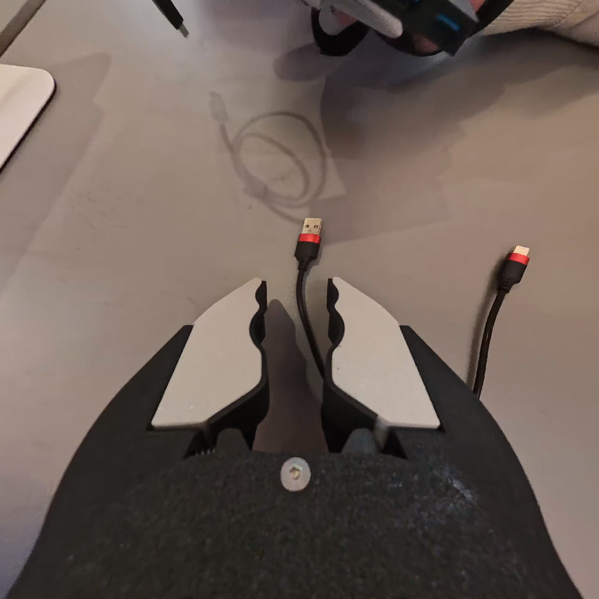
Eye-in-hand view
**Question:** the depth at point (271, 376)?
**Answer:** Its depth is about 146 millimeters.

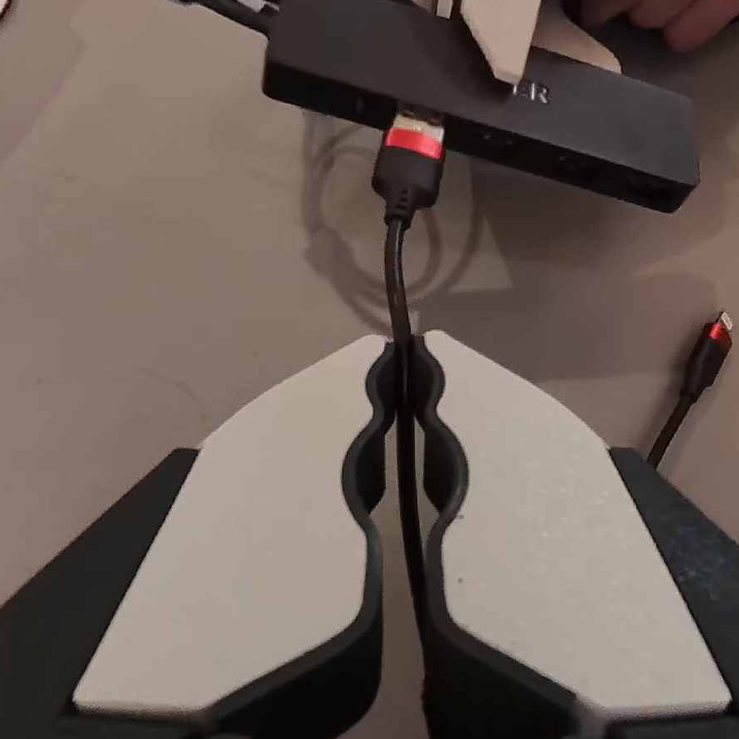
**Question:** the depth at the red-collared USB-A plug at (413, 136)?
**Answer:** Its depth is about 152 millimeters.

